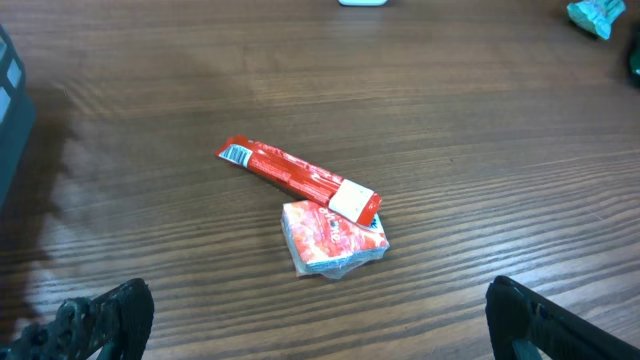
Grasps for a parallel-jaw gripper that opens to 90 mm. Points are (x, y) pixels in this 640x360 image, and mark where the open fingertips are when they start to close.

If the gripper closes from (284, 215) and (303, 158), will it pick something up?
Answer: No

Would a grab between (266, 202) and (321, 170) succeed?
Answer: Yes

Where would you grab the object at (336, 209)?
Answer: [[242, 195], [323, 166]]

